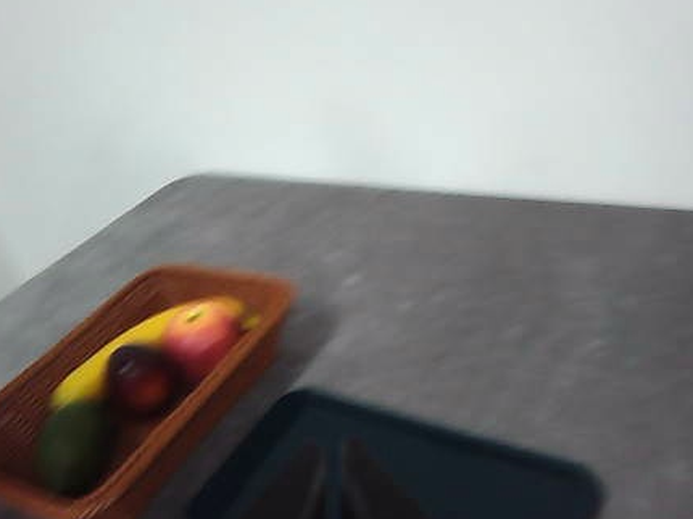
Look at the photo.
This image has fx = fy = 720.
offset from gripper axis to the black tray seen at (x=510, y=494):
right 12 centimetres, then down 24 centimetres
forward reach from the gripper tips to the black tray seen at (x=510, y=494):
31 centimetres
